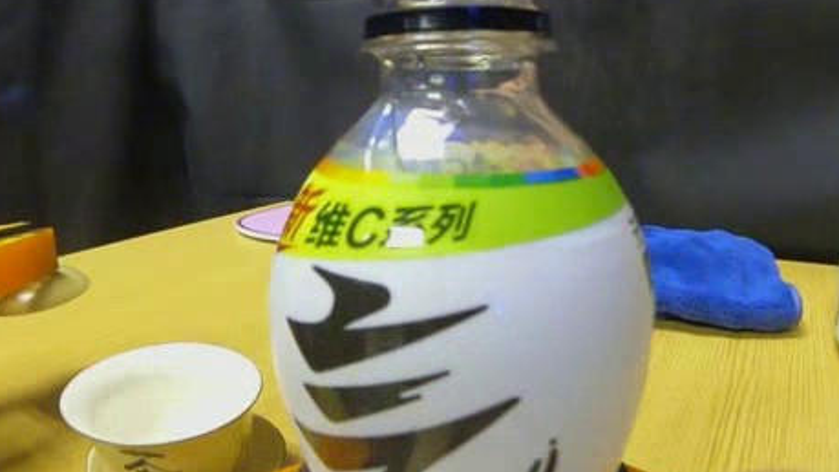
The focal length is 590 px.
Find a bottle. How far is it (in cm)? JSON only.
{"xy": [463, 293], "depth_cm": 7.6}
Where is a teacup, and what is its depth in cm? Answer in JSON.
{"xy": [161, 403], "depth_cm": 22.2}
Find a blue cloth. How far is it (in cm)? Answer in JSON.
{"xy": [722, 288], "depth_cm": 41.8}
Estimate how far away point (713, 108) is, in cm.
60.9
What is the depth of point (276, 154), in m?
1.020
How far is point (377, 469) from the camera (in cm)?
8.2
